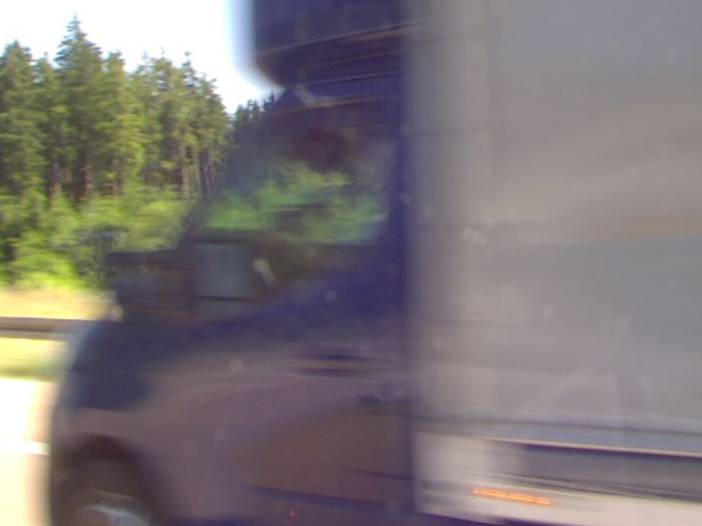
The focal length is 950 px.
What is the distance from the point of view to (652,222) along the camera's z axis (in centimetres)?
259

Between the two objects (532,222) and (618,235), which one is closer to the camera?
(618,235)

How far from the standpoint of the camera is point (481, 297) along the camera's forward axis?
119 inches

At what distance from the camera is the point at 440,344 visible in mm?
3054

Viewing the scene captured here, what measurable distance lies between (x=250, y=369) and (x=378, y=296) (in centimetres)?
67

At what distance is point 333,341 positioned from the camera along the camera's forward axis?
3.06m

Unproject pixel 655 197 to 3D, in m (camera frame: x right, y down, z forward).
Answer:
(0.86, -0.18, 2.61)

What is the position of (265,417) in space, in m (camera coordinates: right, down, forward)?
(-0.30, 0.53, 3.41)

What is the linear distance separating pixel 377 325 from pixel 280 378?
48 cm

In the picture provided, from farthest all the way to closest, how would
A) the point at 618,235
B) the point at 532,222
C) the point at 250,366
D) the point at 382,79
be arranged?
1. the point at 532,222
2. the point at 250,366
3. the point at 382,79
4. the point at 618,235

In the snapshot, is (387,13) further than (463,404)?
Yes

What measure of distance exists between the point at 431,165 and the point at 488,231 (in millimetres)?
282

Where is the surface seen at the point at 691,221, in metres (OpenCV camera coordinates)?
(0.94, -0.11, 2.55)

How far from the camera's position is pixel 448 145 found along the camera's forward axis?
9.95 ft

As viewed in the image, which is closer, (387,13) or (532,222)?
(387,13)

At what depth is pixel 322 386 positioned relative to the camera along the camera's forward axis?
3.25 metres

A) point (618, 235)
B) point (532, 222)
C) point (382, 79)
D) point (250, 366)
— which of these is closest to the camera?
point (618, 235)

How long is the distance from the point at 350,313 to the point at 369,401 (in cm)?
32

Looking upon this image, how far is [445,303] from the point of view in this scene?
122 inches

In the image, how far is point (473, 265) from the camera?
294 centimetres

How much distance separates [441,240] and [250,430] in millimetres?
986

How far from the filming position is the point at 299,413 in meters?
3.29

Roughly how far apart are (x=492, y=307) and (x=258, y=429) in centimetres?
101
